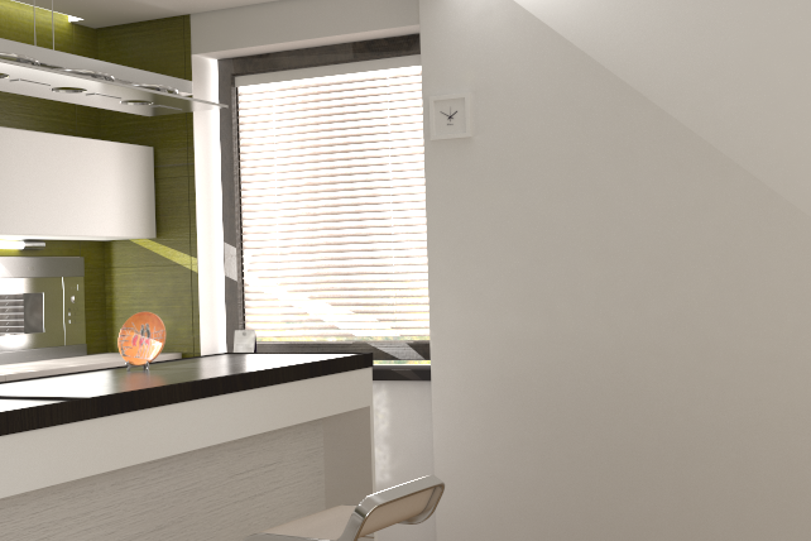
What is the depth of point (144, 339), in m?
3.717
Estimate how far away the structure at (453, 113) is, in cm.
457.2
